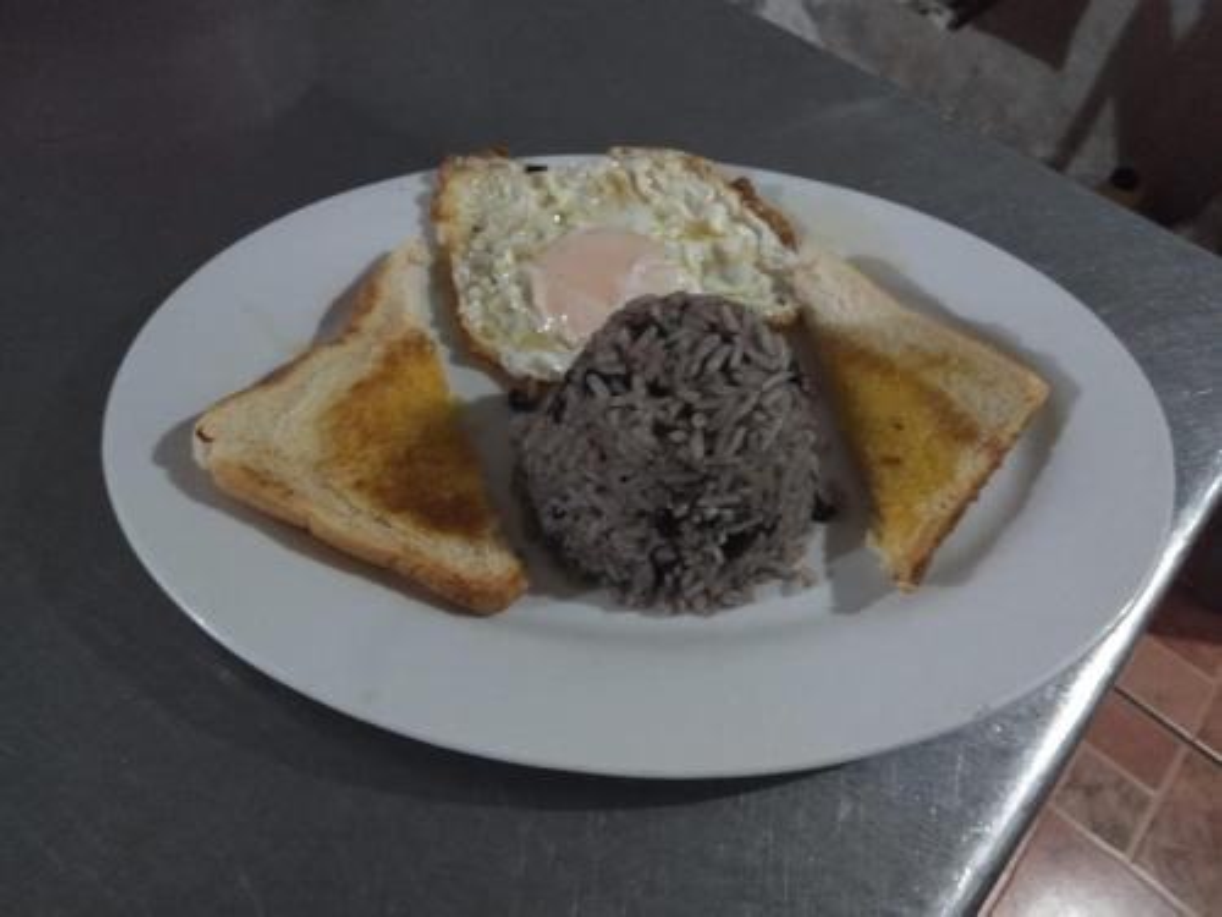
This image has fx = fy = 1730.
From the lens, the toast slice @ (370, 448) is about 49 cm away.
In the real world, the longest dimension of the fried egg @ (597, 248) is about 11 cm.
From the camera's viewpoint, the farther of the white plate @ (639, 661) and the fried egg @ (597, 248) is the fried egg.
At its longest, the white plate @ (639, 661) measures roughly 27 cm.
